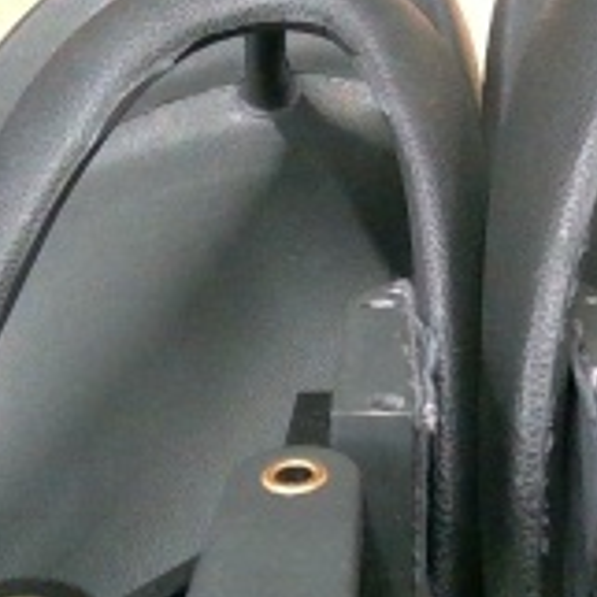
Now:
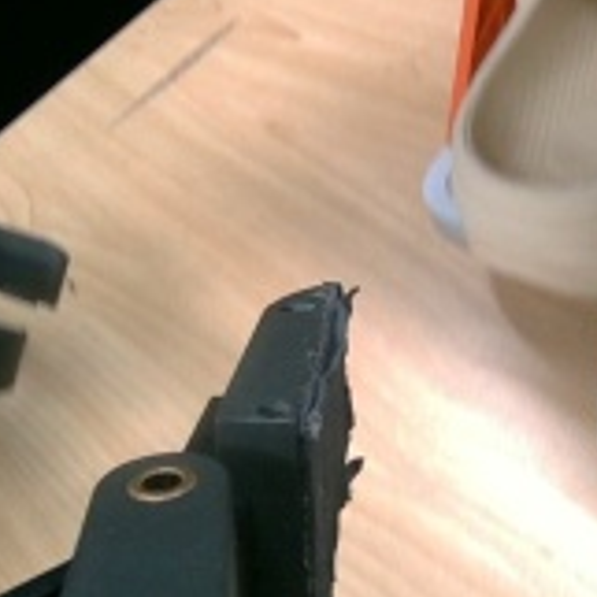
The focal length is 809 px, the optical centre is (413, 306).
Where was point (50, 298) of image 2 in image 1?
out of view
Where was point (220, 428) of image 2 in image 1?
on the gripper
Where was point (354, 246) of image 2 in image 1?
out of view
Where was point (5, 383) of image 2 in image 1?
out of view
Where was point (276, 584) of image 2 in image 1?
on the gripper
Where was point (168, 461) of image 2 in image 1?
on the gripper
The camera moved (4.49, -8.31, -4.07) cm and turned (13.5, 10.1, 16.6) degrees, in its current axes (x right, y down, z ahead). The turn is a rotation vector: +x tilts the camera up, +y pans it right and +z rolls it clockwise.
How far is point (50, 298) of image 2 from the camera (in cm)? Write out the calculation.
In image 1: out of view, so can't triangulate
Depth ≈ 29.4 cm
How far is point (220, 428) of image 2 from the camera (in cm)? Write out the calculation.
In image 1: it moves with the camera, so can't triangulate
Depth ≈ 7.2 cm
